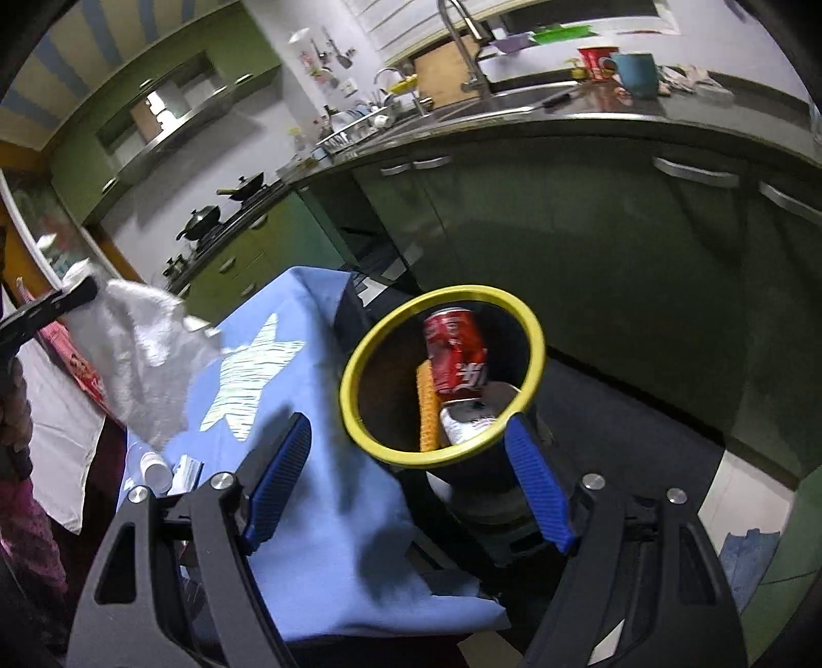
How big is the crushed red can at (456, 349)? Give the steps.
True size ≈ 10.9 cm
Edges: (449, 307), (466, 398)
Apparent size = √((466 - 449)² + (398 - 307)²) = 93 px
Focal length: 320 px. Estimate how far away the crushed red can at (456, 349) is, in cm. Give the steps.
Depth = focal length × true size / apparent size = 320 × 10.9 / 93 = 37.5 cm
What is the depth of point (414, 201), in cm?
94.4
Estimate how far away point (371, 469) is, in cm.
29.4
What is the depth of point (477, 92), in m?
0.84
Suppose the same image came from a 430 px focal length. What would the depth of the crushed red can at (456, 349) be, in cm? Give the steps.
Depth = focal length × true size / apparent size = 430 × 10.9 / 93 = 50.4 cm
